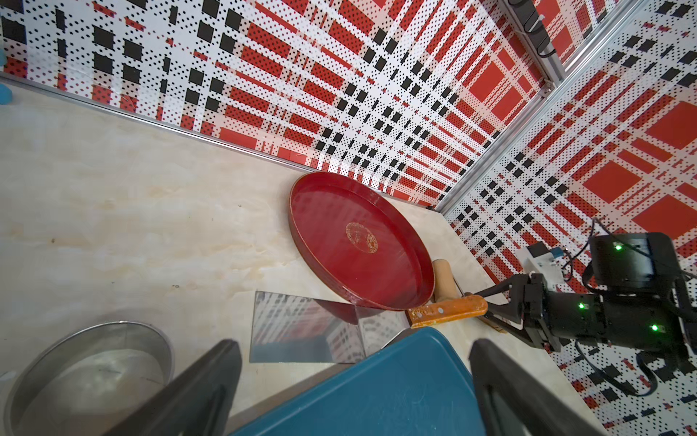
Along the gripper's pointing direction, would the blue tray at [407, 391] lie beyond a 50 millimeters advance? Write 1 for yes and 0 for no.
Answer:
1
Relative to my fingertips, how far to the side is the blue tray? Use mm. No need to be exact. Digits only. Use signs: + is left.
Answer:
-66
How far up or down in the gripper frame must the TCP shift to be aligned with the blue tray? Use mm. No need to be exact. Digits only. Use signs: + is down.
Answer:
215
